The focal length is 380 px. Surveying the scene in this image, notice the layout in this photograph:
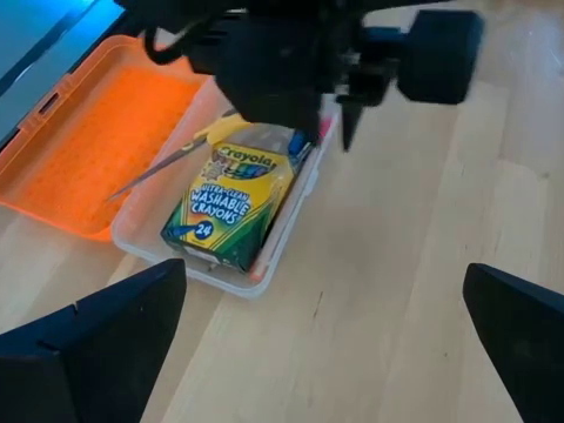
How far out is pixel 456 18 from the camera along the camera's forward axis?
8.18 inches

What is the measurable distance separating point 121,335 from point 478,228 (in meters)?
0.326

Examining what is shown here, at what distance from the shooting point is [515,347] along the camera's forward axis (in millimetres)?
85

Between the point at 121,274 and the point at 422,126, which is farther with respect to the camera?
the point at 422,126

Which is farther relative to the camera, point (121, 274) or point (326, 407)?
point (121, 274)

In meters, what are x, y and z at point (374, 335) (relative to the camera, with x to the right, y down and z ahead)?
(0.071, 0.096, 0.290)

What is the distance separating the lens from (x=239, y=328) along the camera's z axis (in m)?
0.297

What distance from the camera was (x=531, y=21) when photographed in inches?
18.12

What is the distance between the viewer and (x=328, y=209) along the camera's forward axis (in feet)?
1.128

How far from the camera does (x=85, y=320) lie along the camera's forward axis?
0.226 feet

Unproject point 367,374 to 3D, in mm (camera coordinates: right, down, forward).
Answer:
(63, 120, 277)

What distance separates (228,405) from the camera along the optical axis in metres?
0.271

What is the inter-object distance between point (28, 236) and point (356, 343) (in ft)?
0.979

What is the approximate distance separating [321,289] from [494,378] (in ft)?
0.465

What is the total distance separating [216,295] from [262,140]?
5.99 inches

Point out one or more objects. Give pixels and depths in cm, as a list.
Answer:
- yellow-handled scissors (222, 129): 33.7 cm
- green-yellow crayon box (232, 201): 30.3 cm

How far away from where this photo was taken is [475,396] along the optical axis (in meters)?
0.266

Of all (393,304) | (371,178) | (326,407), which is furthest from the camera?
(371,178)
